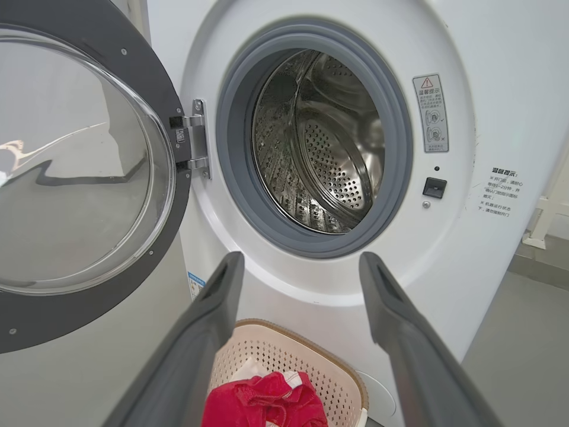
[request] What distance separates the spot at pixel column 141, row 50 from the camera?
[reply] about 17.4 inches
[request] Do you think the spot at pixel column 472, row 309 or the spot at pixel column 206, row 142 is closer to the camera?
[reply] the spot at pixel column 472, row 309
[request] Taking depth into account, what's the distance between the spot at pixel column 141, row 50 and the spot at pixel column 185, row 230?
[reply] about 14.4 inches
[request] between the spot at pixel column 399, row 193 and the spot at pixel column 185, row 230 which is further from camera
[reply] the spot at pixel column 185, row 230
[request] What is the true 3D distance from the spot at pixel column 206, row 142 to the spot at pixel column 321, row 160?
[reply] about 15.0 inches
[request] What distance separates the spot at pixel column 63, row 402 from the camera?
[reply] about 22.0 inches
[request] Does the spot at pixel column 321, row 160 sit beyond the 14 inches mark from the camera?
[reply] yes
